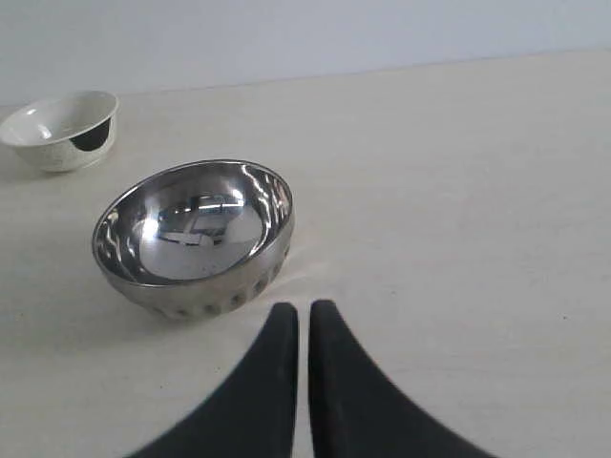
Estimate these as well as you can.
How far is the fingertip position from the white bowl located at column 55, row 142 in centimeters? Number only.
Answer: 44.1
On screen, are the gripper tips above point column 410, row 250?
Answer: no
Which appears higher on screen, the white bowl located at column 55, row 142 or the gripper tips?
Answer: the white bowl located at column 55, row 142
